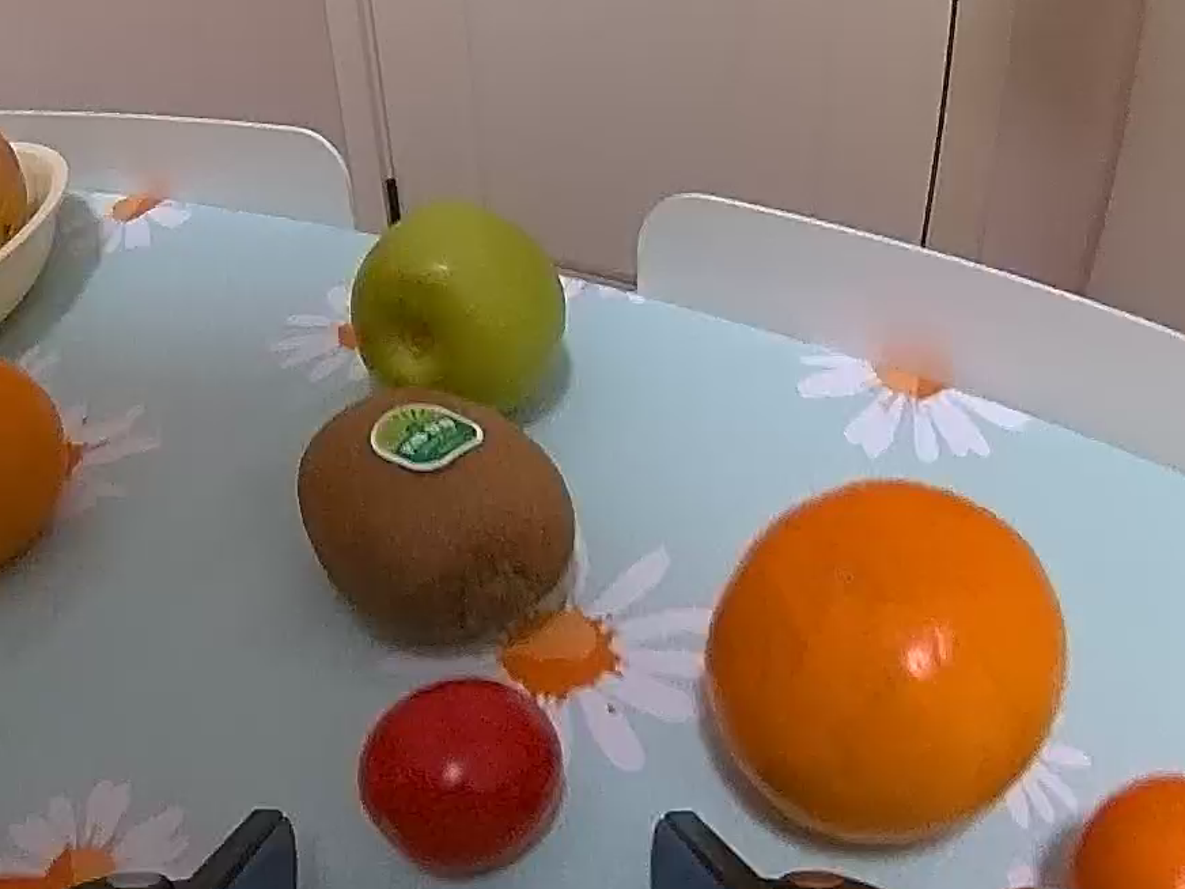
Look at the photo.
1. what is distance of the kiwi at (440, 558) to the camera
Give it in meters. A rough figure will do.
0.18 m
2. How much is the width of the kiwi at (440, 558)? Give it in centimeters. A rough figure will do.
5 cm
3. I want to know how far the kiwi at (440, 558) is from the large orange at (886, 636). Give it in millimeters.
79 mm
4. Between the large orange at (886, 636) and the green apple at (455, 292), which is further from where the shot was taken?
the green apple
